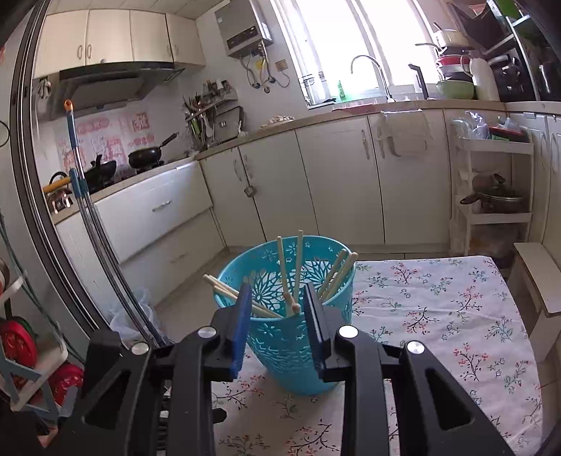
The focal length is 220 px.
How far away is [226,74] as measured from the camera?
1.527 metres

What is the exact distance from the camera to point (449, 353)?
0.610 feet

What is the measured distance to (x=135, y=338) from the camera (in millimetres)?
595

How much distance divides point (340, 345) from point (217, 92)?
196.8 centimetres

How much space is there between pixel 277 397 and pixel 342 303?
6.47 inches

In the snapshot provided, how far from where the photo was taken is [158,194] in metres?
1.112

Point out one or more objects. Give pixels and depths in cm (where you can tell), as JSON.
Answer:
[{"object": "chopsticks", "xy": [298, 265]}, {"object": "teal pierced plastic basket", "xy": [289, 341], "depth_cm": 15.6}, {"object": "floral-clothed bench", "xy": [441, 320], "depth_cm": 23.7}]

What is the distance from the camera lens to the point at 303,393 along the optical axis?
8.22 inches

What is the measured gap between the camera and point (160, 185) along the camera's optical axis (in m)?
1.117

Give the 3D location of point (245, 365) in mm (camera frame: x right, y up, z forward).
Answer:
(-49, -194, 270)

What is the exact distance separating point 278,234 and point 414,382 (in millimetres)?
1341

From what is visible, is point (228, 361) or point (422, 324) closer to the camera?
point (228, 361)

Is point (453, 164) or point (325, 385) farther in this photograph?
point (453, 164)

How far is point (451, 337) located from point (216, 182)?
143.6 cm

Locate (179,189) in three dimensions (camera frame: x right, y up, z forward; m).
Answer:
(-0.611, 0.239, 1.248)

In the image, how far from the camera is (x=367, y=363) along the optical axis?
61mm

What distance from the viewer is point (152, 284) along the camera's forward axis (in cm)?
108.6

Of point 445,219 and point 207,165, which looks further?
point 207,165
